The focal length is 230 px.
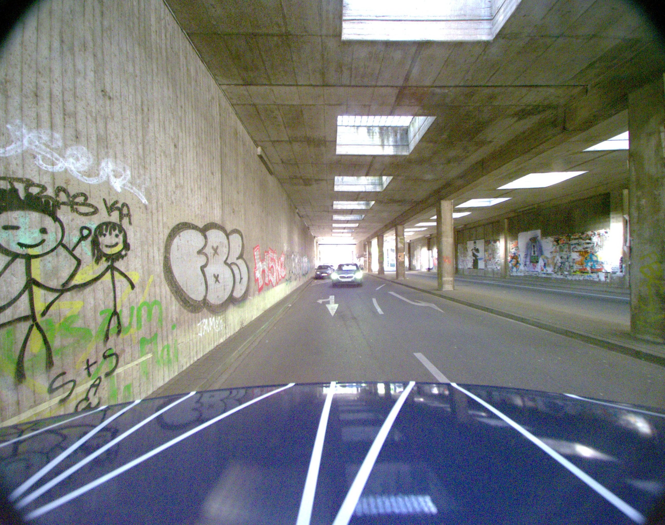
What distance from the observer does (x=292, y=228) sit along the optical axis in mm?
12997

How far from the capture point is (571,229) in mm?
12987

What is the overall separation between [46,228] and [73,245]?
0.21 meters

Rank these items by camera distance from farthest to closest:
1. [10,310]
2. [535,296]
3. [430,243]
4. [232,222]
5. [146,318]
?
[430,243] > [535,296] > [232,222] > [146,318] > [10,310]

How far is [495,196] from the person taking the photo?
12.1m

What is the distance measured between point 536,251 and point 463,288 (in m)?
6.81

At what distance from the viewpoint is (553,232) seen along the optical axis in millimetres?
14046

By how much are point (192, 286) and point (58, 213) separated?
6.21 ft

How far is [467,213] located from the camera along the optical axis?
1626 cm

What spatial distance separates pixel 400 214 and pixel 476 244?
10197 millimetres

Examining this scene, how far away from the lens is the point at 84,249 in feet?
6.62

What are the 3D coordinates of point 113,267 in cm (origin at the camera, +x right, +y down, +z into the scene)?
(-214, 3, 227)

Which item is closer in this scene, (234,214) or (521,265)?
(234,214)

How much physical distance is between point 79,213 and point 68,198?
0.44 ft

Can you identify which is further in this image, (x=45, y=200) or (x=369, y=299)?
(x=369, y=299)

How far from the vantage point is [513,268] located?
56.2 ft

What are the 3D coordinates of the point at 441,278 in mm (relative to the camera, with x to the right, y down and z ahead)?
(4877, 623, 10583)

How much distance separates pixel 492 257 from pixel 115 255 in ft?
75.7

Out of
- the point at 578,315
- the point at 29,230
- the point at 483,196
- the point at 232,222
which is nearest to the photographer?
the point at 29,230

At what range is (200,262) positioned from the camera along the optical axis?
3793mm

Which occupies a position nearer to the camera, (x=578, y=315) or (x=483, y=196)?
(x=578, y=315)

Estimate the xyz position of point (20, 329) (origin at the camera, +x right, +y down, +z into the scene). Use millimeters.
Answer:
(-2145, 443, 1601)

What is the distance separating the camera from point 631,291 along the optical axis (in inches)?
152
